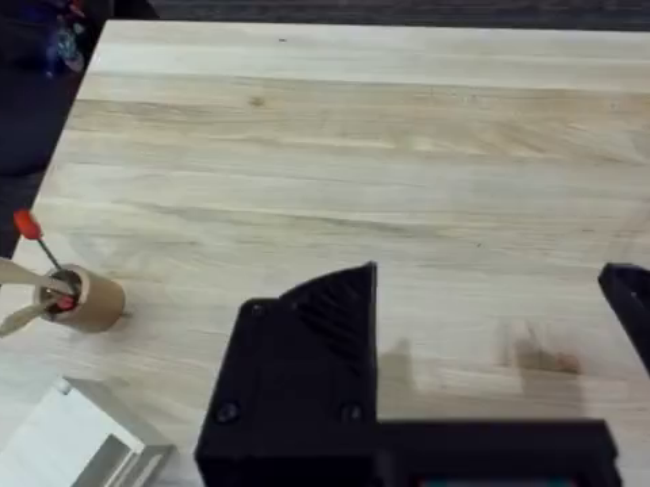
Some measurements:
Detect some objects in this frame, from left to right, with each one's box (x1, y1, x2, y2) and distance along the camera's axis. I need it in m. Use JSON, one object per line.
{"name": "red handled screwdriver", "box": [14, 210, 62, 271], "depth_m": 0.450}
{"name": "wooden cup", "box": [34, 264, 126, 333], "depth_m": 0.504}

